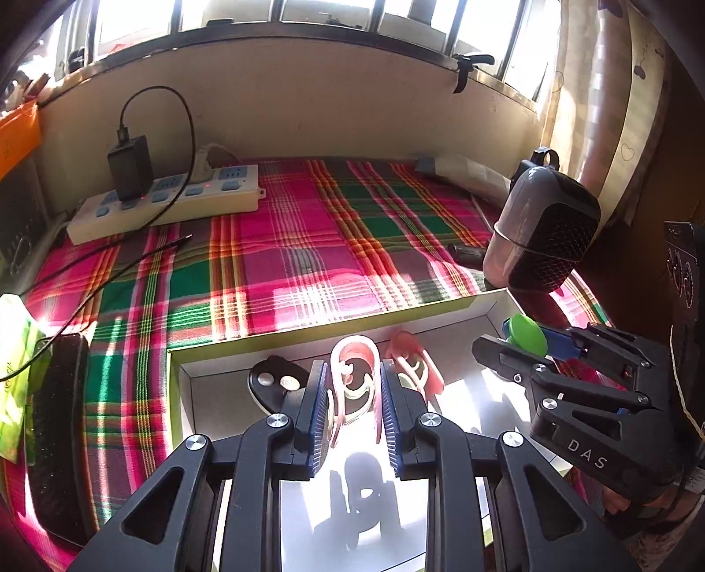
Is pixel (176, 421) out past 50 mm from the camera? yep
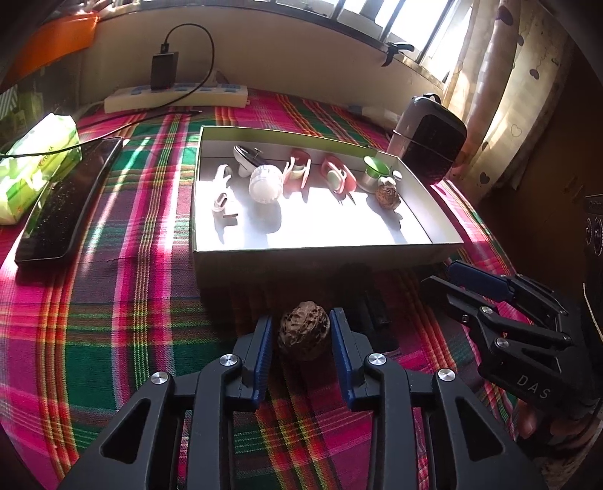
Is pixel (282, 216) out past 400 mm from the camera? nope
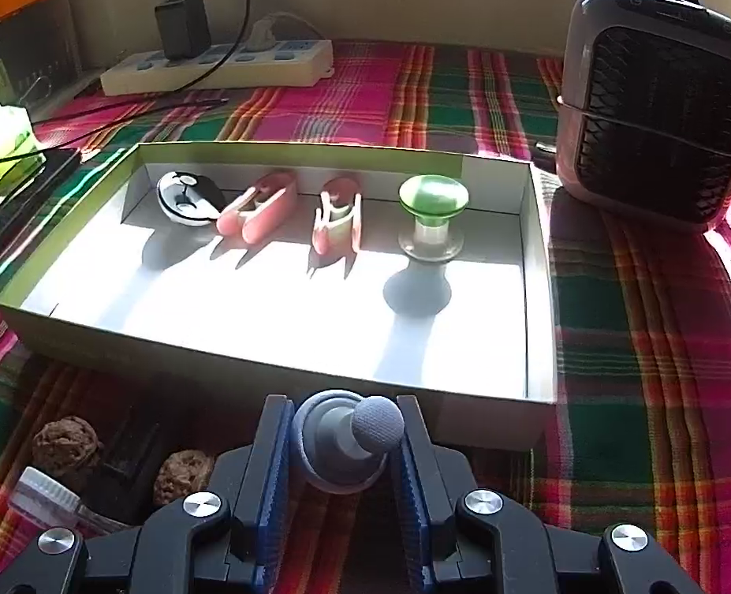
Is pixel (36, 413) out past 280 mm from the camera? nope
